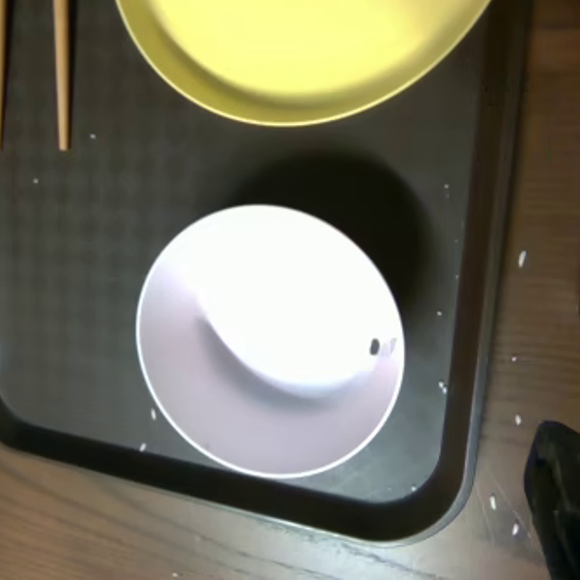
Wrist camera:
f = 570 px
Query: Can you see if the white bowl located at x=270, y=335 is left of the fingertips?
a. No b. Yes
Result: a.
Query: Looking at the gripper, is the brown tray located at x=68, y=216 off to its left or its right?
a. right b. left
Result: b.
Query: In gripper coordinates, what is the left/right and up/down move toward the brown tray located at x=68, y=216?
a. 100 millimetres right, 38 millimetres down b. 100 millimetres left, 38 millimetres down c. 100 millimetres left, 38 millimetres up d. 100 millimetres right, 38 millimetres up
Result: b.
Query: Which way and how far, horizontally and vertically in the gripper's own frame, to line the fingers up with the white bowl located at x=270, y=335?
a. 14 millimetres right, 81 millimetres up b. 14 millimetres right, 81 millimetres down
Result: b.
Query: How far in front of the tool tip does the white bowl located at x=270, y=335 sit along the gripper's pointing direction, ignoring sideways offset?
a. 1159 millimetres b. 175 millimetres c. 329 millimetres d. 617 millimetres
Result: b.
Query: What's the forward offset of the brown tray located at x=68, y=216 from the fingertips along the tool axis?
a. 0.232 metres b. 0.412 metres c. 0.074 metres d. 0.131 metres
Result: a.
